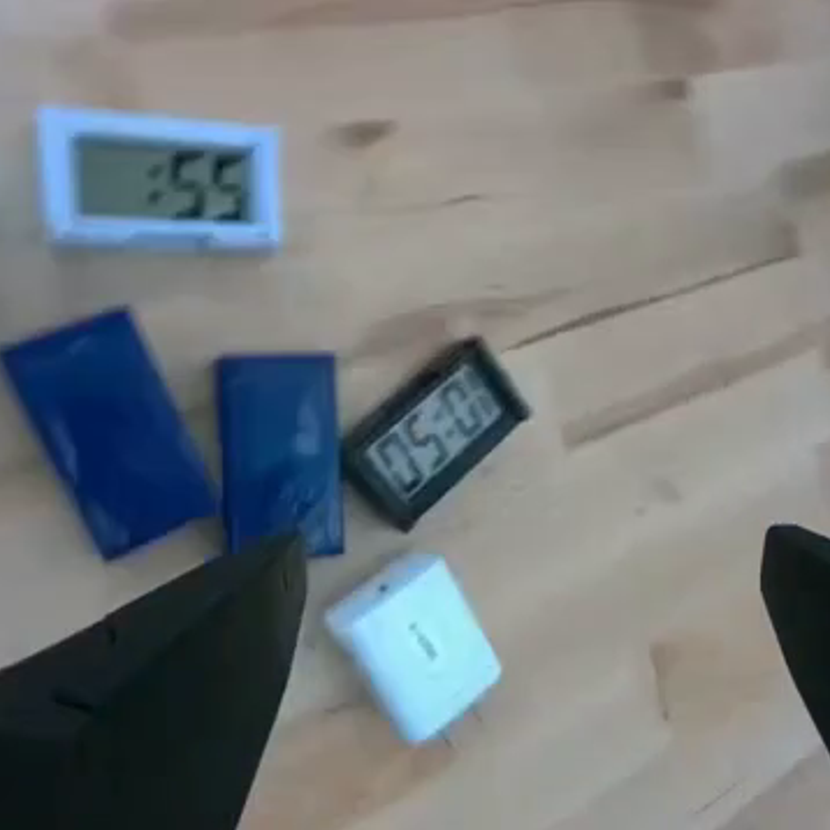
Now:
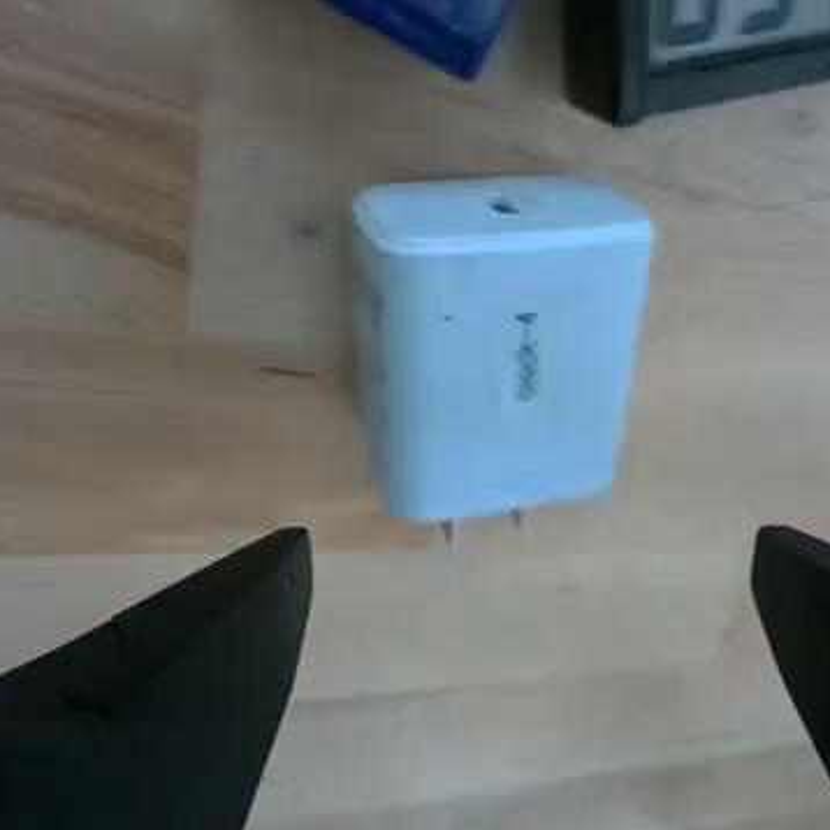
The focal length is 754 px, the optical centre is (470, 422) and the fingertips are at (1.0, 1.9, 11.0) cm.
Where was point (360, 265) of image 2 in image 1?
[337, 645]
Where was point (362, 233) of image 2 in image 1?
[331, 631]
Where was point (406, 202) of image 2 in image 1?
[342, 609]
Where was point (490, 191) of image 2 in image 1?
[376, 582]
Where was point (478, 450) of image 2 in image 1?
[428, 690]
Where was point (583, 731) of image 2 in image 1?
out of view
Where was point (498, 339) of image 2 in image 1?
[407, 641]
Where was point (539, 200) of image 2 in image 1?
[394, 576]
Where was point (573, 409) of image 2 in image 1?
[459, 649]
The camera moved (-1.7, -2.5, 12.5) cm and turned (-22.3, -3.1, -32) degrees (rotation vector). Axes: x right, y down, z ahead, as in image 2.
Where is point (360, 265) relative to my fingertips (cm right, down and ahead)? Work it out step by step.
Match in image 1: (337, 645)
Lens distortion: small
With the camera's turn undone = (337, 645) rotated by (22.3, 3.1, 32) degrees = (364, 269)
Parallax in x = 364 - 360 = 4 px, too small to triangulate
Depth ≈ 10.0 cm
Right of the camera = (x - centre x) * depth / focal length = (360 - 470) * 10.0 / 754 = -1.5 cm
Down from the camera = (y - centre y) * depth / focal length = (265 - 422) * 10.0 / 754 = -2.1 cm
Offset = (right, down, depth) - fingertips = (-1.5, -2.1, 10.0) - (1.0, 1.9, 11.0) = (-2.5, -4.0, -1.0) cm
Between the fingers? no
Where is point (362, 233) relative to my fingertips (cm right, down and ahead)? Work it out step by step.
Match in image 1: (331, 631)
Lens distortion: small, but the parallax is too slight for a reliable depth
Depth ≈ 9.5 cm
Right of the camera = (x - centre x) * depth / focal length = (362 - 470) * 9.5 / 754 = -1.4 cm
Down from the camera = (y - centre y) * depth / focal length = (233 - 422) * 9.5 / 754 = -2.4 cm
Offset = (right, down, depth) - fingertips = (-1.4, -2.4, 9.5) - (1.0, 1.9, 11.0) = (-2.4, -4.3, -1.5) cm
Between the fingers? no
